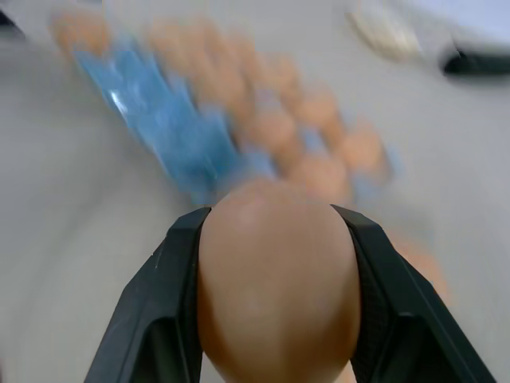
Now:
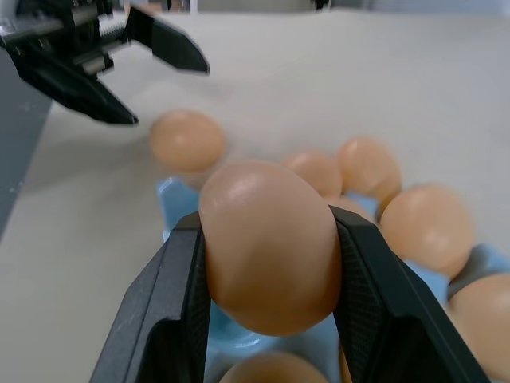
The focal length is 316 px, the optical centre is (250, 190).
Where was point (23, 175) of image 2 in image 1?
out of view
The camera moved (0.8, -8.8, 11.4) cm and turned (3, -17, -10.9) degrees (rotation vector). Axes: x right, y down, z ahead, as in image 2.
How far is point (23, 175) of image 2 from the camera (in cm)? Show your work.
In image 1: out of view, so can't triangulate
Depth by eye ≈ 22.5 cm
